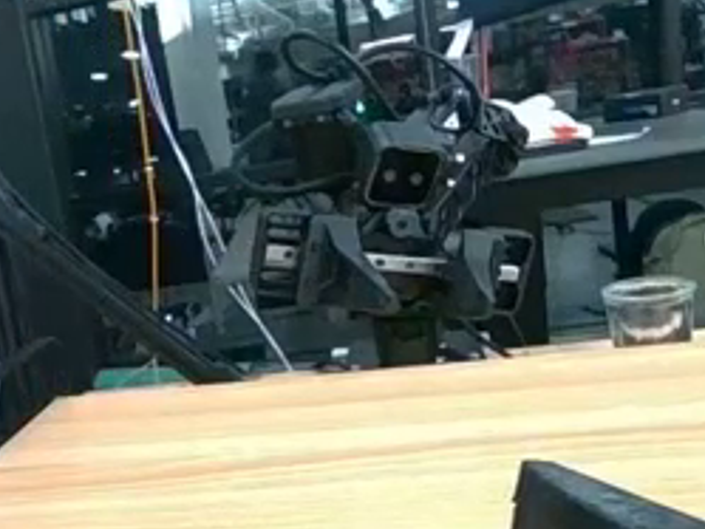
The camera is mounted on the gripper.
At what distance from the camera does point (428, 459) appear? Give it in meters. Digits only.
0.304

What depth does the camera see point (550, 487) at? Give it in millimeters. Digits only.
103

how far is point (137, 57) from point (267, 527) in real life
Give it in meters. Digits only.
3.533

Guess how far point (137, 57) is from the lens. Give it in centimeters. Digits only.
358.5

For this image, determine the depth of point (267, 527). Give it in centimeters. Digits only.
26.8

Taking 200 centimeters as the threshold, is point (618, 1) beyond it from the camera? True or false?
false

